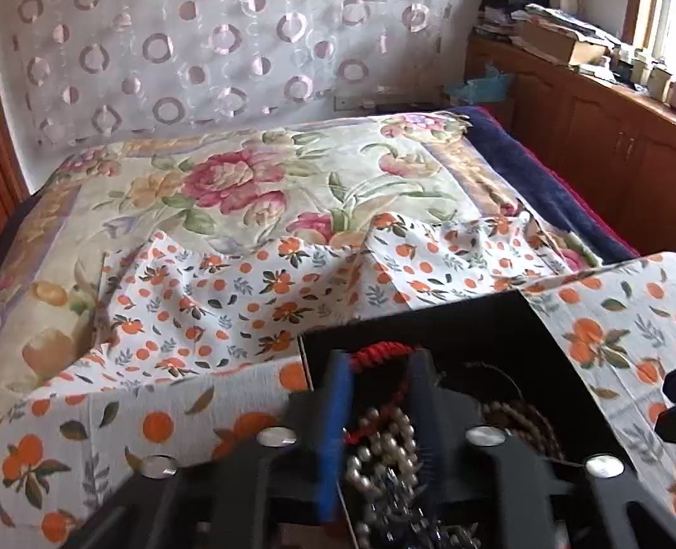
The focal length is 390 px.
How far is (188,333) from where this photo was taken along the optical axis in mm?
566

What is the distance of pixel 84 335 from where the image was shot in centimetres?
56.7

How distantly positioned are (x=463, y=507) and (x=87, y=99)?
2.07 meters

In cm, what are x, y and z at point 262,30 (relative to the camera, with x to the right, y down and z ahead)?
(-37.8, -111.3, 153.9)

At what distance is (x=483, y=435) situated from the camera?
7.6 cm

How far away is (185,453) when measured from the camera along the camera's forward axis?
196 mm

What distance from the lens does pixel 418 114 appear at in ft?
4.14

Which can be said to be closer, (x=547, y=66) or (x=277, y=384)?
(x=277, y=384)

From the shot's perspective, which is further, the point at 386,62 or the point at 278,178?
the point at 386,62

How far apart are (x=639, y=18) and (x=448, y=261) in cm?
171.3

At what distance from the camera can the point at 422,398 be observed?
0.315 ft

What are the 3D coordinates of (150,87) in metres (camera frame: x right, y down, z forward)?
(-0.910, -0.865, 1.550)

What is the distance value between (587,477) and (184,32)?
193.1 cm

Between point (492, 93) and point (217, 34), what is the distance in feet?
4.25

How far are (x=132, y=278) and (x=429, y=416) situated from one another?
0.64 metres

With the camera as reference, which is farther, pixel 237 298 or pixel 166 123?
pixel 166 123

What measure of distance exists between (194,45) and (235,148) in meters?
0.87

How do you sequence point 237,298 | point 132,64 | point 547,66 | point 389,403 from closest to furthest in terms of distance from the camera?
point 389,403
point 237,298
point 547,66
point 132,64

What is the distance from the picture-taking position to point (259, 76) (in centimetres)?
168.4

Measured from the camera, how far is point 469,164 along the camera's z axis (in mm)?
1008

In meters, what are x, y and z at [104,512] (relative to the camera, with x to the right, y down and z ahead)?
(-0.047, 0.046, 0.056)

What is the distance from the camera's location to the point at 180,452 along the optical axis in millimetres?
196

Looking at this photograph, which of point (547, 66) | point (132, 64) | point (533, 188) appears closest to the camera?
point (533, 188)
